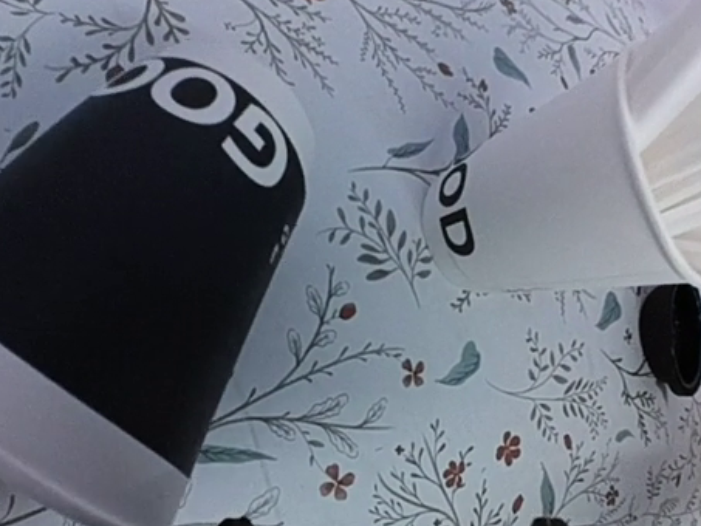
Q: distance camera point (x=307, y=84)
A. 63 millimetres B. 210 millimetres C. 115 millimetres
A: B
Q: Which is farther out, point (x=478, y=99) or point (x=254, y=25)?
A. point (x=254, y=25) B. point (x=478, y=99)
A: B
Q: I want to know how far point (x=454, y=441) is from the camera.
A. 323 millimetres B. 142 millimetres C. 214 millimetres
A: C
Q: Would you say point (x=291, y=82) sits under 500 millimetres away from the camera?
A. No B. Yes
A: B
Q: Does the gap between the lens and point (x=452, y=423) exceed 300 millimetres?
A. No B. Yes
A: A
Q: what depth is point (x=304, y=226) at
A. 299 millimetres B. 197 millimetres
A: B
